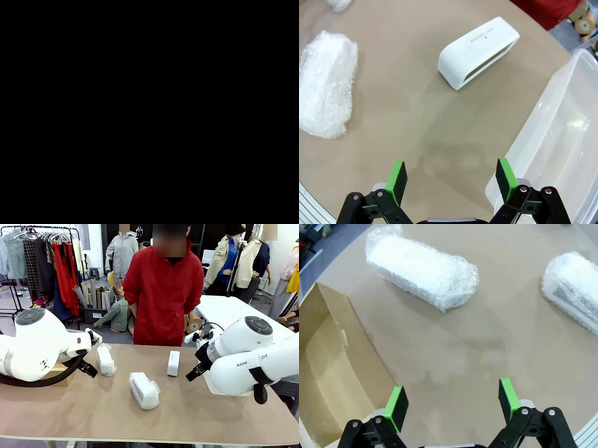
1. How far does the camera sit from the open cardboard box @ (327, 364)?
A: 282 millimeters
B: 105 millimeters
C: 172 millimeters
A
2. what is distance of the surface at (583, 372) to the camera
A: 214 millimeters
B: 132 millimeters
A
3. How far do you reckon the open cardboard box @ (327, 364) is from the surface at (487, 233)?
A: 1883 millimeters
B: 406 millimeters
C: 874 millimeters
B
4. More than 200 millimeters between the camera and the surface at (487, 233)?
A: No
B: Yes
B
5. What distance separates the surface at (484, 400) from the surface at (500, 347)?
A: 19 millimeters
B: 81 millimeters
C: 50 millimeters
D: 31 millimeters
B
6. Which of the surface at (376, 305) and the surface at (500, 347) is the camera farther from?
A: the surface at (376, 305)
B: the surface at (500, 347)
A
